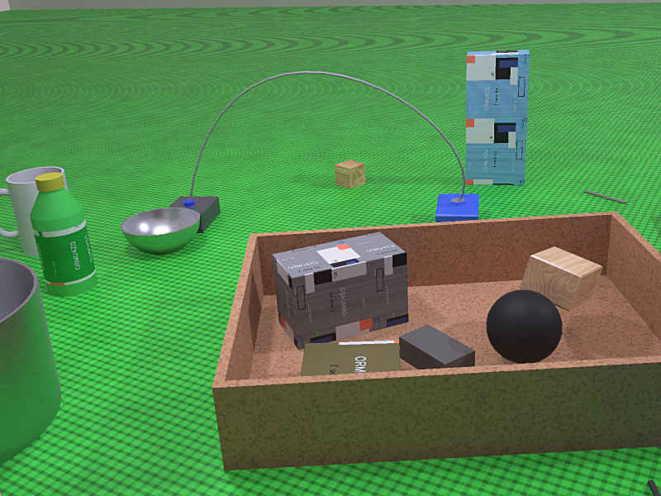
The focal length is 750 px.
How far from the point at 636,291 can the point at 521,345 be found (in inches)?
7.11

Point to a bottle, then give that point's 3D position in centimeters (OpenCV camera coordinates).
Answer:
[62,239], at (-30.5, -1.0, 84.9)

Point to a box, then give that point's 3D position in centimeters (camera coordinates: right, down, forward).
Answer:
(496,116), at (24.6, -19.4, 110.4)

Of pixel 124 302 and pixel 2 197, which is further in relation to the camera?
pixel 2 197

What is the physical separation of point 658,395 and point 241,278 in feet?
1.228

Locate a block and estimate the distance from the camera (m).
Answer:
(434, 350), 0.665 m

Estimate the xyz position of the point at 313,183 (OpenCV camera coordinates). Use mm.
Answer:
(-27, -104, 1209)

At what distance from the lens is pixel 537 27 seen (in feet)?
8.998

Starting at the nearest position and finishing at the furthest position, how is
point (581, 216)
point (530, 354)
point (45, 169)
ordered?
1. point (530, 354)
2. point (581, 216)
3. point (45, 169)

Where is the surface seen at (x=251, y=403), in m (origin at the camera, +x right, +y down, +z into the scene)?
(-0.058, 0.114, 0.548)

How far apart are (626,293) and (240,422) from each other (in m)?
0.442

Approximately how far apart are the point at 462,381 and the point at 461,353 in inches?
4.60

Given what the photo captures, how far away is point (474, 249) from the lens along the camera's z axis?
32.23 inches

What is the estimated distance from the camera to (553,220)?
806 millimetres

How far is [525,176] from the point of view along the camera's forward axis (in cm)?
117.6

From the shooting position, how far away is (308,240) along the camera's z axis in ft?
2.668

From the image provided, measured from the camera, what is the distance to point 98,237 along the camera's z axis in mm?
1047

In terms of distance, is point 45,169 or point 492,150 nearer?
point 45,169

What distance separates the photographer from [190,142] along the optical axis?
1508 millimetres

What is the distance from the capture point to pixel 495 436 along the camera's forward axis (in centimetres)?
56.1
